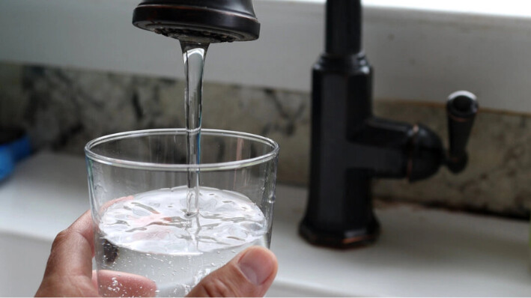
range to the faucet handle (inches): 24.0
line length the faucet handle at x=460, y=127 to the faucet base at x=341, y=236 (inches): 4.3
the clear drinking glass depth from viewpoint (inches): 17.4
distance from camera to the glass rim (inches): 16.0
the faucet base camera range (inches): 25.2
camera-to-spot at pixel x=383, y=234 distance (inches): 26.6
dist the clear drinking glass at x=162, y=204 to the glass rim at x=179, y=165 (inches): 1.6
